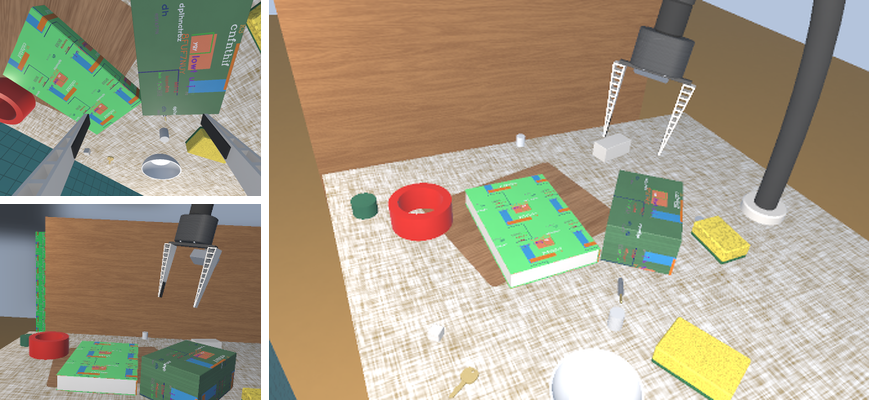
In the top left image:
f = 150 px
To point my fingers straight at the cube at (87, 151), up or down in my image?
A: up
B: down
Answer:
B: down
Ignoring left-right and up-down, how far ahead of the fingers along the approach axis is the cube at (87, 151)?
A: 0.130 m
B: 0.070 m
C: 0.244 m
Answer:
C: 0.244 m
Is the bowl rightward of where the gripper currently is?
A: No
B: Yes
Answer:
B: Yes
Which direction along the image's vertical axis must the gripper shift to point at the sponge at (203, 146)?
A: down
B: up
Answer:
A: down
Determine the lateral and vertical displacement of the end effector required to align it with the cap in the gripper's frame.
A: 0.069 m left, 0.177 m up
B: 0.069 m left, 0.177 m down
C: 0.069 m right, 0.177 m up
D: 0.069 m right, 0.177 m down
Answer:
D: 0.069 m right, 0.177 m down
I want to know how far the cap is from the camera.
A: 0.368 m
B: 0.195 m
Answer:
A: 0.368 m
